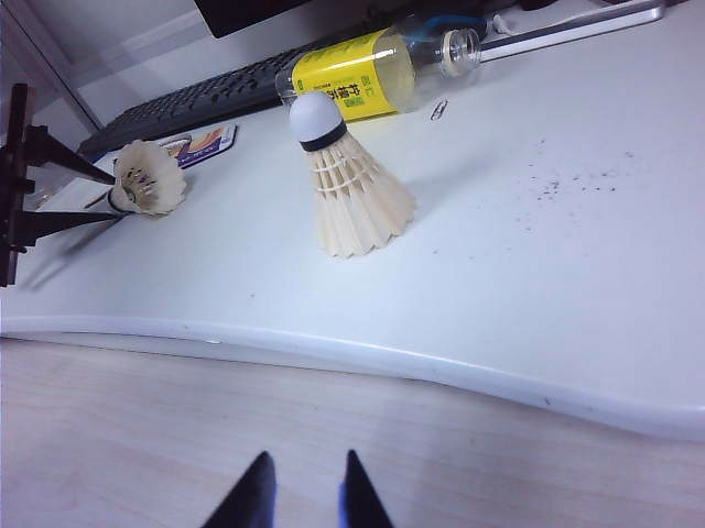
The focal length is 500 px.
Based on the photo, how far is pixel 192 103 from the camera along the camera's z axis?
63.3 centimetres

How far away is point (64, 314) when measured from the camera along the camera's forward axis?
38.0 centimetres

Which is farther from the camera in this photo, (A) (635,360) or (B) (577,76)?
(B) (577,76)

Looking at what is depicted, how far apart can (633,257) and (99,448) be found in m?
0.334

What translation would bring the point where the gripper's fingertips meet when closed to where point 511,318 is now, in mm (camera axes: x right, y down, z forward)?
(71, -14, 109)

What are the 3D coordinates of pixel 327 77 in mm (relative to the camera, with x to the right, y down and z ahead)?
(-25, -150, 408)

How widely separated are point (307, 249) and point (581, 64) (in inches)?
9.01

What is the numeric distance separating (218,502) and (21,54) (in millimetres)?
864

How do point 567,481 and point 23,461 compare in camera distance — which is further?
point 23,461

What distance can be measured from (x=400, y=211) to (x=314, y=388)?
11.5 centimetres

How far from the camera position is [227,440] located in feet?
0.961

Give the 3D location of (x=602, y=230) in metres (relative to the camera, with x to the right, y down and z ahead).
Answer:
(0.107, -0.014, 0.221)

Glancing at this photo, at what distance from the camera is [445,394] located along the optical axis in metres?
0.256

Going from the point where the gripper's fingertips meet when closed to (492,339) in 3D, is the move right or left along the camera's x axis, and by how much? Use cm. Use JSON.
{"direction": "right", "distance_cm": 6.3}

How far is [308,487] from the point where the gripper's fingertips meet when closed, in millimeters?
170

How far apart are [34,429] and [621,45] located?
50.5cm

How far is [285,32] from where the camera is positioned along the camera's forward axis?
649 millimetres

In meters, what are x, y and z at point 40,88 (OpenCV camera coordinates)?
(-0.536, -0.293, 0.845)

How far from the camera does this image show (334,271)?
28.1 cm

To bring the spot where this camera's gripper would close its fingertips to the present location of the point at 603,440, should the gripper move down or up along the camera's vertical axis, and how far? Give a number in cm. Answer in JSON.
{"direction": "down", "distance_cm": 3.7}

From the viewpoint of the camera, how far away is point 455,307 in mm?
222

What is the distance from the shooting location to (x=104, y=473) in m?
0.312

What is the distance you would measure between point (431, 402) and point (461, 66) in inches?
9.92

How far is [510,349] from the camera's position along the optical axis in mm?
194

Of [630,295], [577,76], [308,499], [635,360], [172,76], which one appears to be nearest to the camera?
[635,360]

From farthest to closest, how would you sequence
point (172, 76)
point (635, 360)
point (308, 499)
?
point (172, 76)
point (308, 499)
point (635, 360)

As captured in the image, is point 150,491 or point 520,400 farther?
point 150,491
